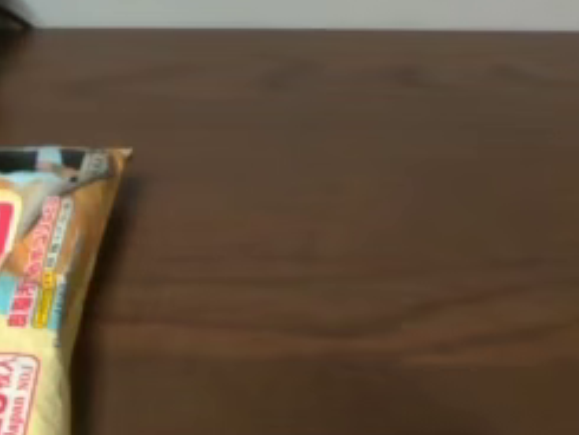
[request] What distance separates the spot at pixel (x=327, y=417) from the camera in centimeters?
[reply] 30.1 cm
[request] How much distance separates the camera from the spot at pixel (x=306, y=65) in centimeters?
[reply] 54.9 cm
[request] Tell me by how much the spot at pixel (x=249, y=221) is farther from the camera than the spot at pixel (x=206, y=365). (in centimeters)
[reply] 7.8 cm
